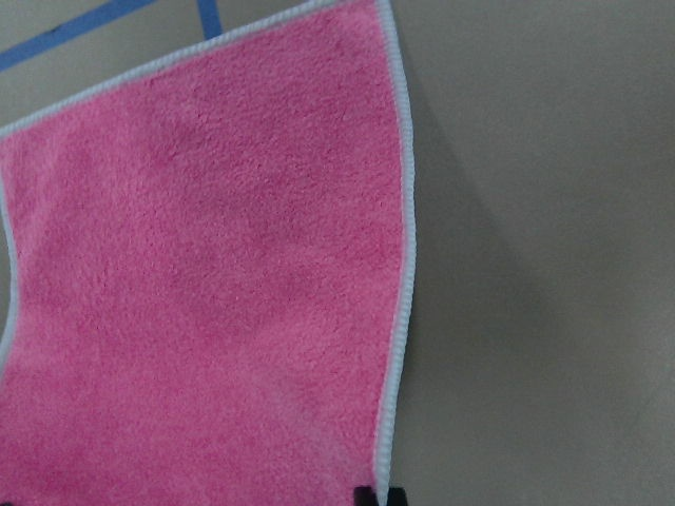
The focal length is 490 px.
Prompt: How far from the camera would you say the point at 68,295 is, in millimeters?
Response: 275 mm

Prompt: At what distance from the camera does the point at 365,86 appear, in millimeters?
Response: 221 mm

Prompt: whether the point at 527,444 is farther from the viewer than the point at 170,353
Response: no

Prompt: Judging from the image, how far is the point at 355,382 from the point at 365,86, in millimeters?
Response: 132 mm

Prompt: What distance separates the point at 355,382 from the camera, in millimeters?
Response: 213 mm

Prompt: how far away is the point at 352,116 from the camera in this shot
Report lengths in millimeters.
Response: 223 mm

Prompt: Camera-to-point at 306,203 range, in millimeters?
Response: 232 mm

